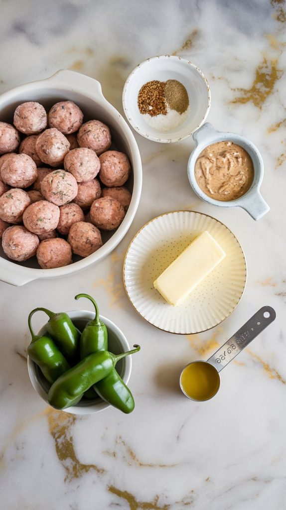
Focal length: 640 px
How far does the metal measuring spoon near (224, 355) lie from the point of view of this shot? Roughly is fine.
Approximately 34 inches.
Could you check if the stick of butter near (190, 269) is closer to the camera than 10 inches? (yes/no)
No.
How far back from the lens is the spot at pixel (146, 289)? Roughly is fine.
Approximately 34 inches.
